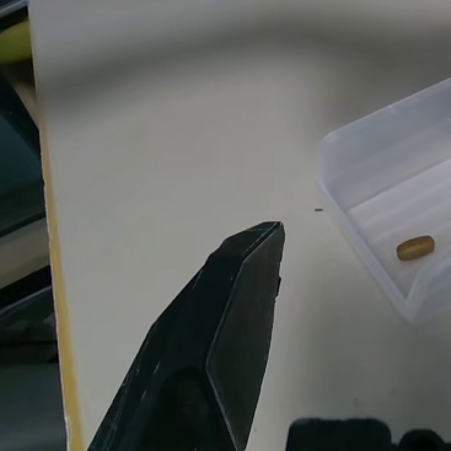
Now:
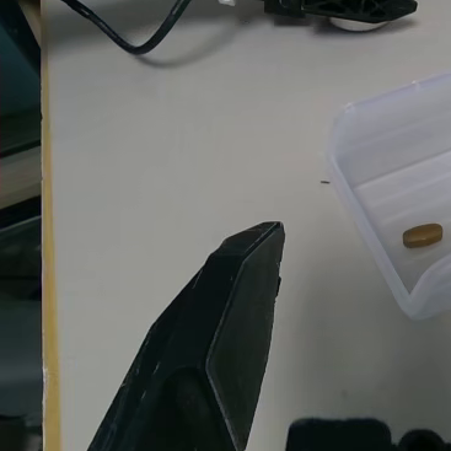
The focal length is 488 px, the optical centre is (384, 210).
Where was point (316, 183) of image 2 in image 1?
[310, 211]
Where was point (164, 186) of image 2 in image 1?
[165, 231]
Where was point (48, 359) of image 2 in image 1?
[68, 405]
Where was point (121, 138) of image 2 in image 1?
[121, 192]
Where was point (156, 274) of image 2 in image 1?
hidden
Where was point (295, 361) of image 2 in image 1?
[305, 379]
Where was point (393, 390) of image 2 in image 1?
[402, 395]
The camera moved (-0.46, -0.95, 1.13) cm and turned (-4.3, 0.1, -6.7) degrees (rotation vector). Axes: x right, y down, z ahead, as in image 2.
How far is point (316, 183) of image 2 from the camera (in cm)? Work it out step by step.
Same point in image 1: (310, 211)
Lens distortion: small
With the camera's turn undone = (310, 211) rotated by (4.3, -0.1, 6.7) degrees = (311, 166)
Shift in y = 166 - 183 = -17 px
Pixels from centre = 166 - 210 = -44 px
Depth = (focal length × move down - pixels from centre × move ahead) / shift = (488 × (-0.95) - (-44) × 1.13) / (-17) = (-463.6 - (-49.72)) / (-17) = -413.88 / (-17) = 24.3 cm
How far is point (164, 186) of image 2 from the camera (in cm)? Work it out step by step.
Same point in image 1: (165, 231)
Lens distortion: small
With the camera's turn undone = (165, 231) rotated by (4.3, -0.1, 6.7) degrees = (165, 169)
Shift in y = 169 - 186 = -17 px
Pixels from centre = 169 - 210 = -41 px
Depth = (focal length × move down - pixels from centre × move ahead) / shift = (488 × (-0.95) - (-41) × 1.13) / (-17) = (-463.6 - (-46.33)) / (-17) = -417.27 / (-17) = 24.5 cm
